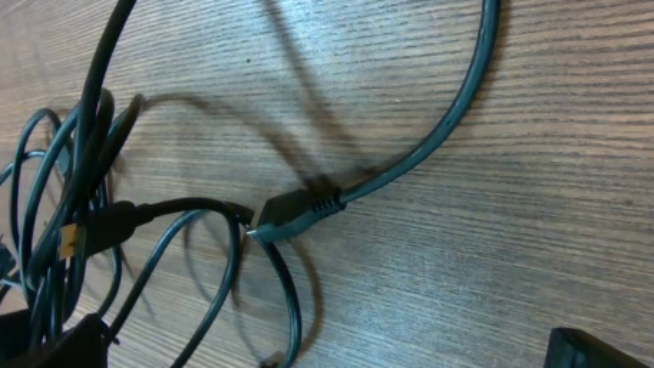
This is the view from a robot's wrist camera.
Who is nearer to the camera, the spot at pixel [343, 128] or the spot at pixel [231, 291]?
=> The spot at pixel [343, 128]
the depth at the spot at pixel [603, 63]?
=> 0.132 m
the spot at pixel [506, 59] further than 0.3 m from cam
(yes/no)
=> No
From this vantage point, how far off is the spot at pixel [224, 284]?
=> 0.256 m
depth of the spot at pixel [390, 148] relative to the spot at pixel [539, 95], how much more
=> 0.036 m
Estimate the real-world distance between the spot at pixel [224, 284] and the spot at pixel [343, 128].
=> 0.119 m
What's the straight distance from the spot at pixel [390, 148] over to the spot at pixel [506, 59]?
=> 0.053 m
